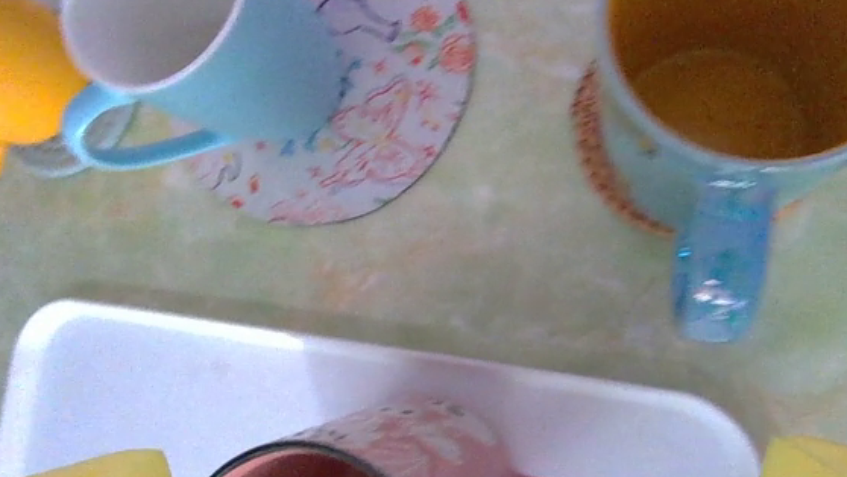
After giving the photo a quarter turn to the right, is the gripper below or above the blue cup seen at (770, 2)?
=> Above
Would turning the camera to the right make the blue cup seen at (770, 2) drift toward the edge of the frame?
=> No
